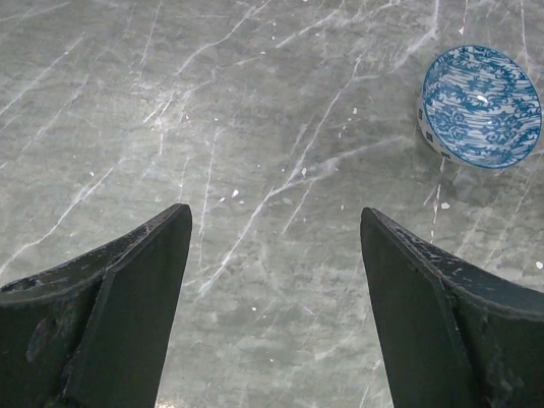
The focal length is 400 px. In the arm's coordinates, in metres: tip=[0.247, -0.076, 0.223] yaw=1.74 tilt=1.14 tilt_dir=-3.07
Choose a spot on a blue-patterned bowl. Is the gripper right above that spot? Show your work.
Blue-patterned bowl: at (479, 108)
Where the gripper would land: (236, 248)
Error right in the image: about 0.241 m
Error up in the image: about 0.140 m
Image right, in the arm's axes = (cos(yaw), sin(yaw)) = (cos(1.74), sin(1.74)) = (-0.168, 0.986)
Image up, in the arm's axes = (-sin(yaw), cos(yaw)) = (-0.986, -0.168)
Move = error right * image right + error up * image up = 0.241 * (-0.168, 0.986) + 0.140 * (-0.986, -0.168) = (-0.179, 0.214) m
New position = tip + move = (0.247, -0.076) + (-0.179, 0.214) = (0.068, 0.138) m
Length of the move = sqrt((-0.179)^2 + 0.214^2) = 0.279 m
Lined up (within 0.02 m)? 0.279 >= 0.02, so no
